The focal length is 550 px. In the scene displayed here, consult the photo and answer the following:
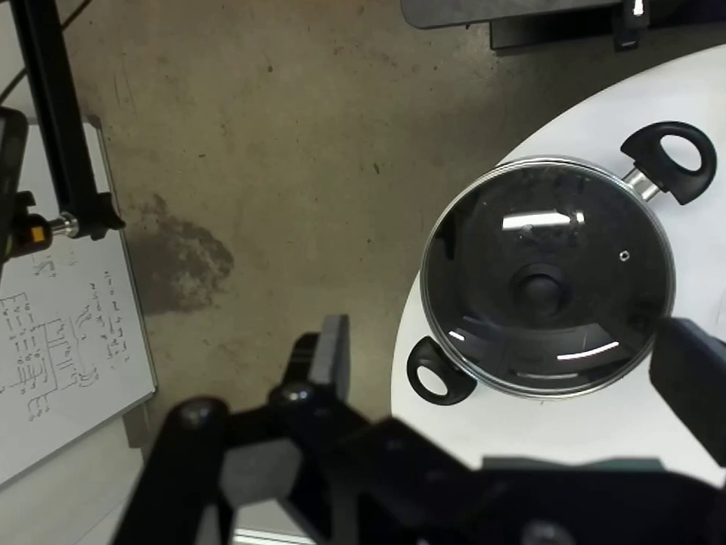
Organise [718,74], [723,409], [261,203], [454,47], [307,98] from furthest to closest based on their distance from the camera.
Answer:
[261,203]
[307,98]
[454,47]
[718,74]
[723,409]

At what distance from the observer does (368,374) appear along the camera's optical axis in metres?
1.79

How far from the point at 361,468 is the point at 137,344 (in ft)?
6.91

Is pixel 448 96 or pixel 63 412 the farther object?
pixel 63 412

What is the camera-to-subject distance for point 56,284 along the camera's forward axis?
1.73m

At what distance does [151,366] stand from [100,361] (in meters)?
0.23

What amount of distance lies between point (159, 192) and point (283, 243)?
46.7 centimetres

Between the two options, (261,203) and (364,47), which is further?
(261,203)

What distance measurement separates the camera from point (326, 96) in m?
1.58

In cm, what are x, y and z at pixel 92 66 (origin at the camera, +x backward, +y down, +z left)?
(-182.3, -65.8, 85.9)

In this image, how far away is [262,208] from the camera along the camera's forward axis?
176.2 cm

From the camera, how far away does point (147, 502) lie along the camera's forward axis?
0.286 feet

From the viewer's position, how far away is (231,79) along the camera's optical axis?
5.486 feet

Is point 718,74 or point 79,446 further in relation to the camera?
point 79,446

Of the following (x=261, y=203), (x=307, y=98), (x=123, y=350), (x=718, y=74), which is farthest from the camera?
(x=123, y=350)

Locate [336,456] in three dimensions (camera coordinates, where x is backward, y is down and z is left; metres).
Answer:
(-0.095, 0.031, 0.004)

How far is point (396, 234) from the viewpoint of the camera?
1.62 m

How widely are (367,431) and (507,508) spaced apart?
2.9cm

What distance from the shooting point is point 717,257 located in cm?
59.3

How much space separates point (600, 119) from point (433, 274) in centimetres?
25.3

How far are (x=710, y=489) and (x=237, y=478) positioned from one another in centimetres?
8.4

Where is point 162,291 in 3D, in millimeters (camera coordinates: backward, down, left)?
(-1987, 65, 700)

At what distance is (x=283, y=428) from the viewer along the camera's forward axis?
0.11 m
